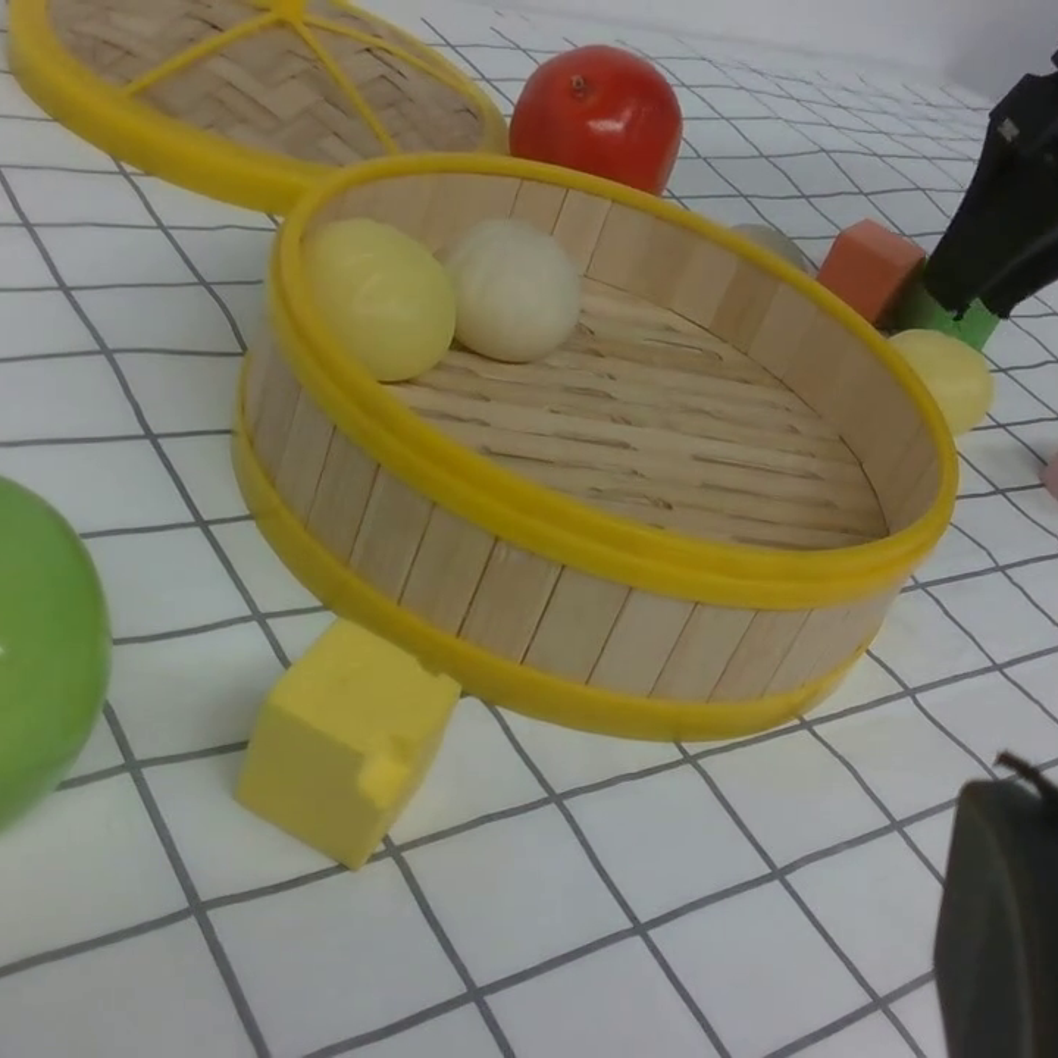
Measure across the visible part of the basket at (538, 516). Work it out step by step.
Real span ≈ 19.7 cm
Opposite edges: (270, 262), (880, 626)
Apparent span = √((880 - 270)² + (626 - 262)²) = 710 px
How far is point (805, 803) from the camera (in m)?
0.364
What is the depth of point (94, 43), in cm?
53.7
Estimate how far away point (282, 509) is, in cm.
36.5
